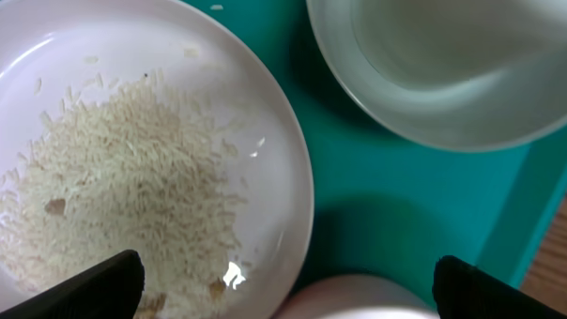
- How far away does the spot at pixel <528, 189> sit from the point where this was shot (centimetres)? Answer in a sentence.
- The spot at pixel <528, 189> has a depth from the camera of 15.5 centimeters.
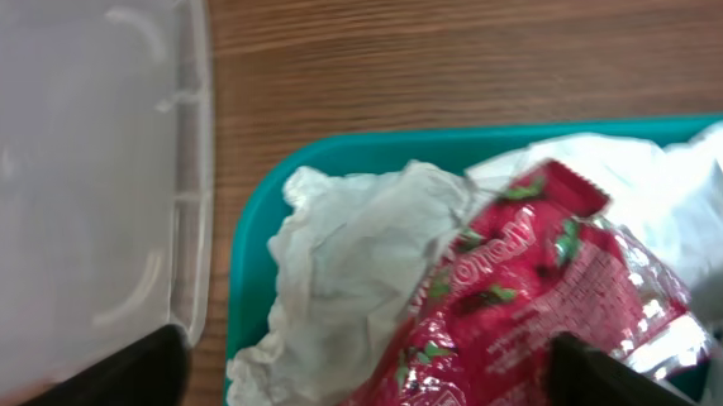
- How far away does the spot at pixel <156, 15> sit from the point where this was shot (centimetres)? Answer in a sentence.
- The spot at pixel <156, 15> has a depth from the camera of 19.8 centimeters.
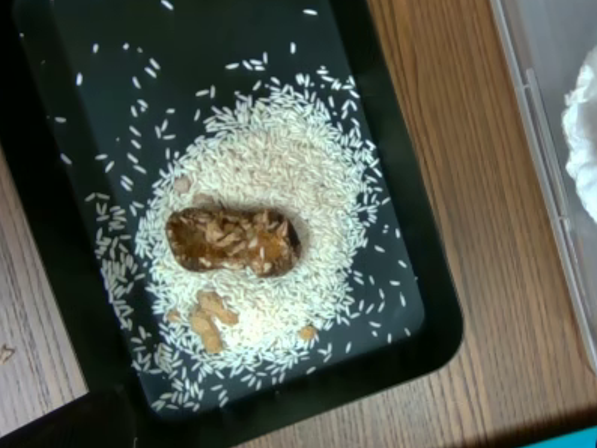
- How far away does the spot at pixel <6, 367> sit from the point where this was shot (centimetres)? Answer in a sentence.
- The spot at pixel <6, 367> has a depth from the camera of 28.1 centimeters.
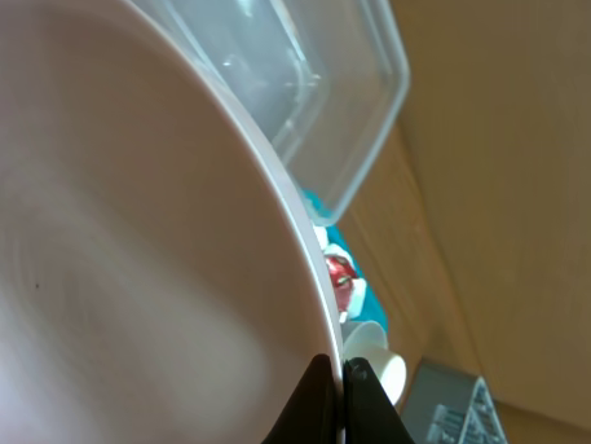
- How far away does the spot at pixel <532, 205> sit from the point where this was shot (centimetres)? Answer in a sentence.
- The spot at pixel <532, 205> has a depth from the camera of 55.8 centimeters.
